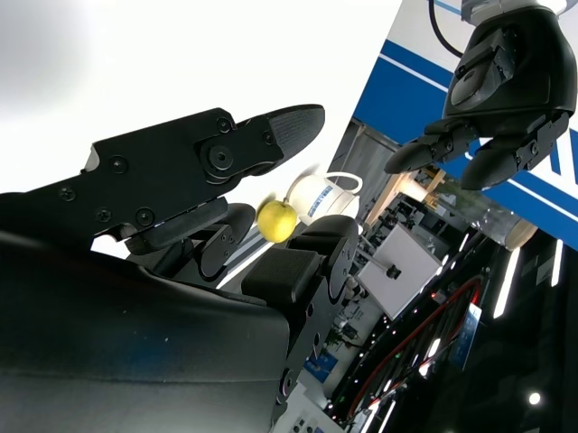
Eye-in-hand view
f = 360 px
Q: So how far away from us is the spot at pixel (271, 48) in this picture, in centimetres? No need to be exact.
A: Close to 36 centimetres.
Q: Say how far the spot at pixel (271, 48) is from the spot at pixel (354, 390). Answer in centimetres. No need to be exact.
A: Roughly 585 centimetres in a straight line.
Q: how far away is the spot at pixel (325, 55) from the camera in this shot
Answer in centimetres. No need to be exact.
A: The camera is 47 centimetres from the spot at pixel (325, 55).
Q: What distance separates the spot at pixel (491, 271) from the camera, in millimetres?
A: Its depth is about 4741 millimetres.
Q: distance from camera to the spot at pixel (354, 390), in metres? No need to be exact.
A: The spot at pixel (354, 390) sits about 5.41 metres away.
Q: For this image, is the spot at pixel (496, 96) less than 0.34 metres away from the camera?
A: Yes.
